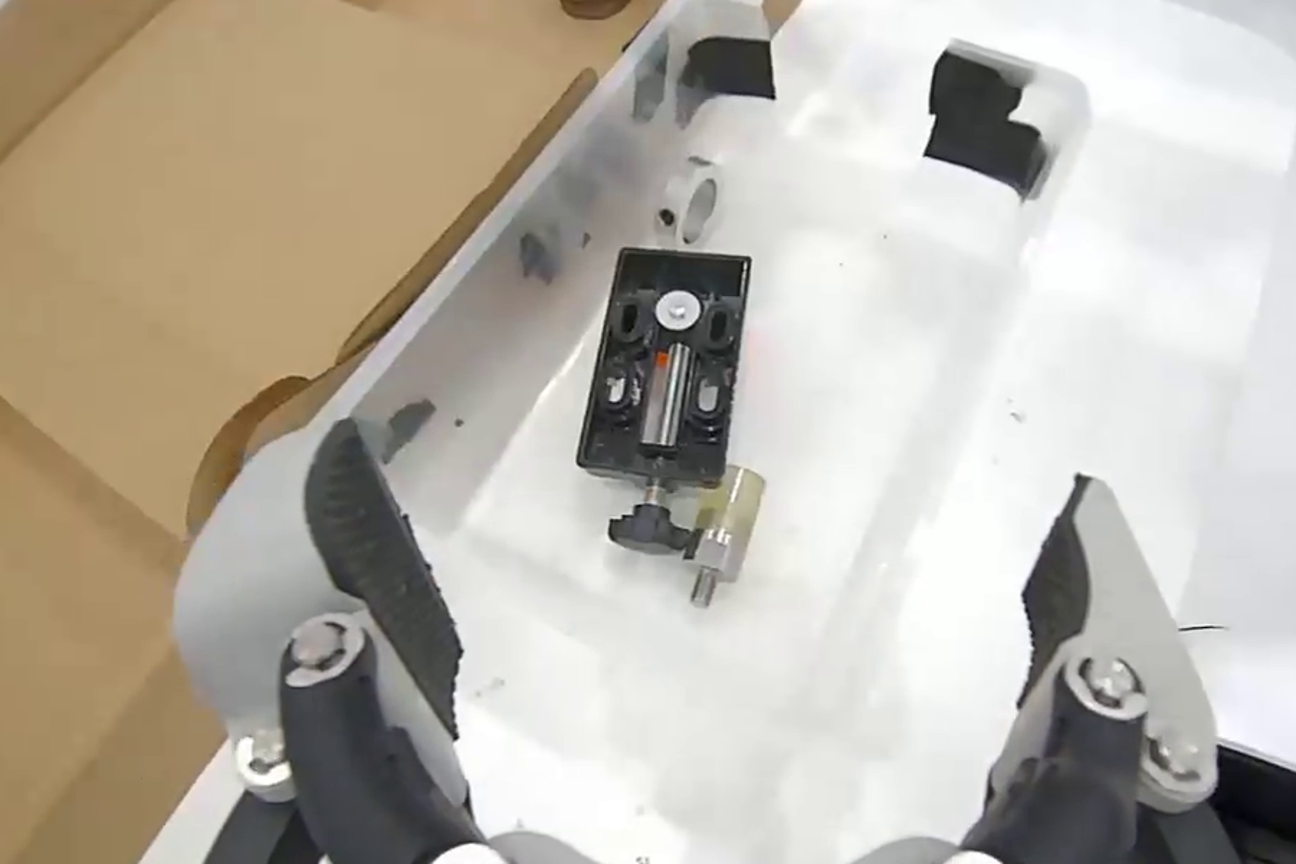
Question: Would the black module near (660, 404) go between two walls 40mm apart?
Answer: No

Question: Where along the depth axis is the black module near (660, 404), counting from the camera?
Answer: 29.2cm

